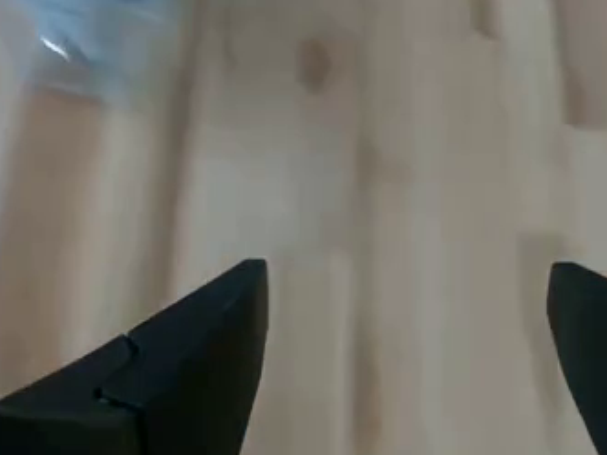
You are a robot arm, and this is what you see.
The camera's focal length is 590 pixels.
Input: Depth of the surface at (116, 243) from the viewer in cm? Just the number.
Output: 30.1
Input: Depth of the surface at (532, 364) from the viewer in cm? Just the number.
Output: 30.9
Input: Depth of the surface at (308, 161) from the viewer in cm? Just the number.
Output: 32.6
